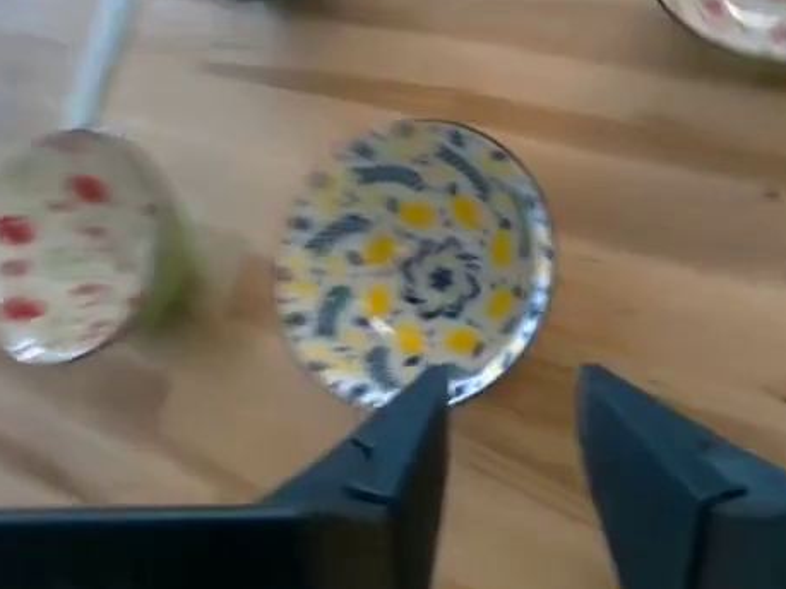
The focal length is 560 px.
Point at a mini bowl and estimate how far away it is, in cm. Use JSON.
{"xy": [81, 267], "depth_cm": 32.1}
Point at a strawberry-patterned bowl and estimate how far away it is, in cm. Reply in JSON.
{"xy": [785, 23], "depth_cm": 25.0}
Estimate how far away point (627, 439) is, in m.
0.078
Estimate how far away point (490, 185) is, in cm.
24.2
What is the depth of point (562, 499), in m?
0.251
